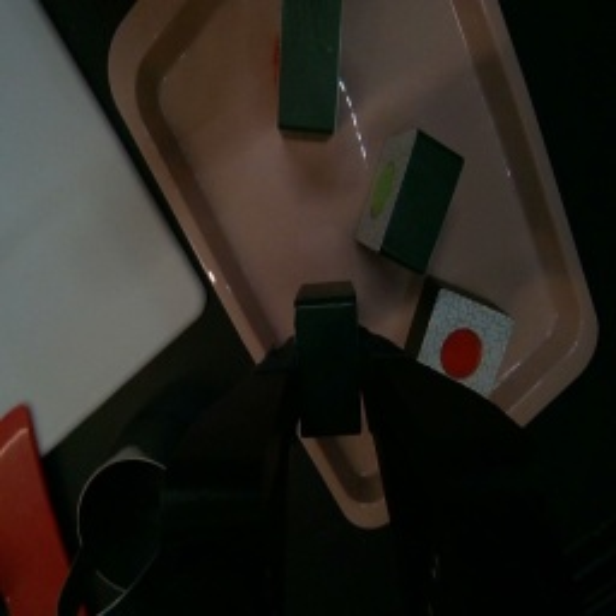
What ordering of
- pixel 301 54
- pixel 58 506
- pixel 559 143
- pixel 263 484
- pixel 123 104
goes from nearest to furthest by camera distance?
pixel 263 484
pixel 301 54
pixel 123 104
pixel 559 143
pixel 58 506

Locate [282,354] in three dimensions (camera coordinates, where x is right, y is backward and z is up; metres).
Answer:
(-0.009, -0.122, -0.011)

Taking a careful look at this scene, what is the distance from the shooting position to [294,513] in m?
0.20

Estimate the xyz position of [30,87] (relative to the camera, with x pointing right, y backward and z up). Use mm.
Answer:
(-117, -155, 69)

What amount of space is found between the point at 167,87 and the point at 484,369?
6.47 inches

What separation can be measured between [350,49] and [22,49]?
0.442ft

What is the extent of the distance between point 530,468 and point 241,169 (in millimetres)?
139

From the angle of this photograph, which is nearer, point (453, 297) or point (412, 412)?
point (412, 412)

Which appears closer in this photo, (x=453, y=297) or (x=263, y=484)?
(x=263, y=484)

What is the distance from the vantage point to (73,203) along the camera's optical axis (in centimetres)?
16.5

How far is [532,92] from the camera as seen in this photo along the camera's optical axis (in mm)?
170

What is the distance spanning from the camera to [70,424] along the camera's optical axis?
0.18 m

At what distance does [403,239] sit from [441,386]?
55 millimetres

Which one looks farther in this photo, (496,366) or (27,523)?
(27,523)

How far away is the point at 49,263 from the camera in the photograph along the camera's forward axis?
6.66 inches

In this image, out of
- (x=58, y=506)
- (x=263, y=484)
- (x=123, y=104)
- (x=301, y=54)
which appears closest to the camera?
(x=263, y=484)

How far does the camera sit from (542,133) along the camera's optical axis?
0.569ft

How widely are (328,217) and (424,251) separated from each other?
5.0cm

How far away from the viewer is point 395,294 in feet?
0.60

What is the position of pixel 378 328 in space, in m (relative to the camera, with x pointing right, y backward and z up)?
(0.034, -0.186, -0.007)

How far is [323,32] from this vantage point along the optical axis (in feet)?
0.41

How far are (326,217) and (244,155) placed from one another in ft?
0.14

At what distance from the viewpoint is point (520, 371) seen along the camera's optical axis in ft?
0.64
